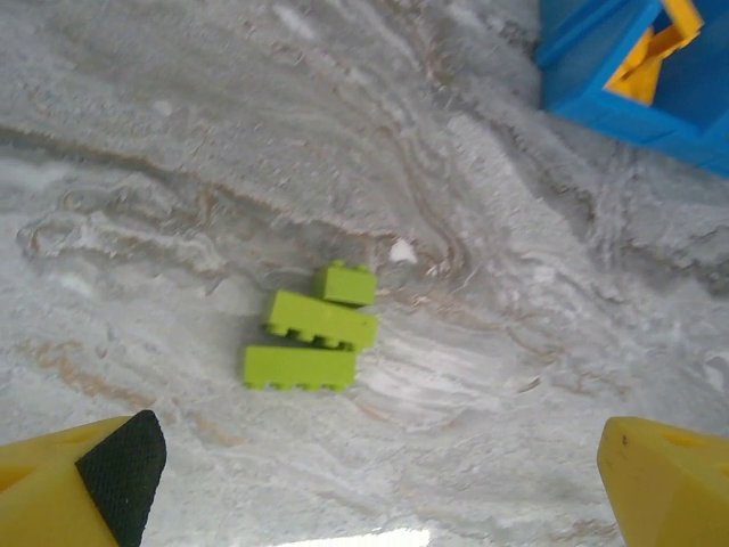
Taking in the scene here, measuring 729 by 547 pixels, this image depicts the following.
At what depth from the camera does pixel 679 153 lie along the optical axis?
0.419m

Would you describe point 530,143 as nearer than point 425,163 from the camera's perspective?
No

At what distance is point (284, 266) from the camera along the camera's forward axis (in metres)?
0.286

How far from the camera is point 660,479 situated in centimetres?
7.4

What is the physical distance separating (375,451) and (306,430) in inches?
1.94

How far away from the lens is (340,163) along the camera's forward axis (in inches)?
12.29

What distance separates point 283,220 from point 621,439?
24.0 centimetres

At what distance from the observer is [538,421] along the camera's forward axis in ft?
1.144

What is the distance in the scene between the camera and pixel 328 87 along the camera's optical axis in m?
0.317

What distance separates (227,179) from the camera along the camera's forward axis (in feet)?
0.917

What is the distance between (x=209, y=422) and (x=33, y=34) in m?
0.239

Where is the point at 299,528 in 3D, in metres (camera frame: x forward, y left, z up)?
(0.267, 0.043, -0.153)

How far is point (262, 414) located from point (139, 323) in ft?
0.289

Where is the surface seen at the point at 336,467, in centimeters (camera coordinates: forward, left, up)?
(28.1, 2.1, -12.2)

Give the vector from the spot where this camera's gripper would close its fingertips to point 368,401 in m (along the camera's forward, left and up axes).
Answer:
(0.203, 0.002, -0.049)

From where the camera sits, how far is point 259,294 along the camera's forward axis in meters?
0.277

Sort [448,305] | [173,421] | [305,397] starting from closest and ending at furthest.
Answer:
[173,421], [305,397], [448,305]

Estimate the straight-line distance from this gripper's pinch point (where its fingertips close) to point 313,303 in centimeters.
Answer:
17.0

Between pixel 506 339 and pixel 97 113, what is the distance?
31.4 cm

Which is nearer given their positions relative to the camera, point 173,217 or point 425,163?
point 173,217

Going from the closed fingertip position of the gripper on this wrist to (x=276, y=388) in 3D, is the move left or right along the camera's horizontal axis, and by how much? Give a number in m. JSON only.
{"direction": "left", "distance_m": 0.054}

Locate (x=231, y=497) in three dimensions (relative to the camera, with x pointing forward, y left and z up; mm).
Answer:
(255, 79, -128)

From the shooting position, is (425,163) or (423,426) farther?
(425,163)

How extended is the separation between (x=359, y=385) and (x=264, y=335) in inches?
2.78

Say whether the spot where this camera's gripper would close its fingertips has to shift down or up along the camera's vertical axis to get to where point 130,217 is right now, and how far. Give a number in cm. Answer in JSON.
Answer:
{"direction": "up", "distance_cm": 6.8}

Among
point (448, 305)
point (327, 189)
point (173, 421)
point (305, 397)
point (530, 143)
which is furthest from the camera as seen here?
point (530, 143)

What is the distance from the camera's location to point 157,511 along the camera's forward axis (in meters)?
0.239
